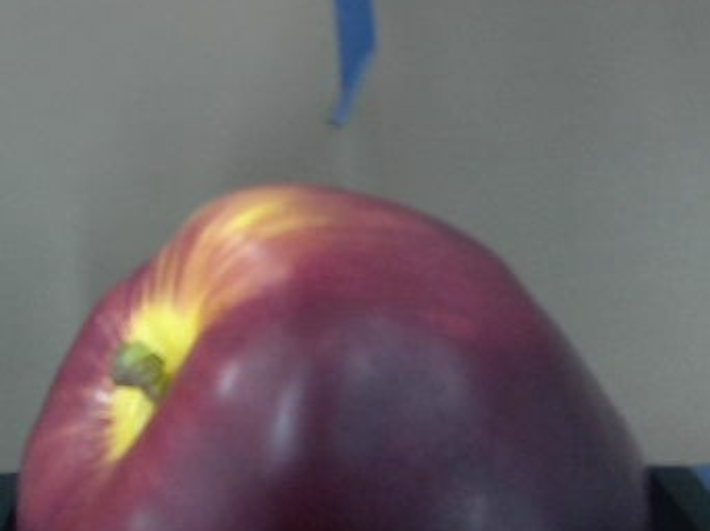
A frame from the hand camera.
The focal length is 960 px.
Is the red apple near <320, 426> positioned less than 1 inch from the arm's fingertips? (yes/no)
no

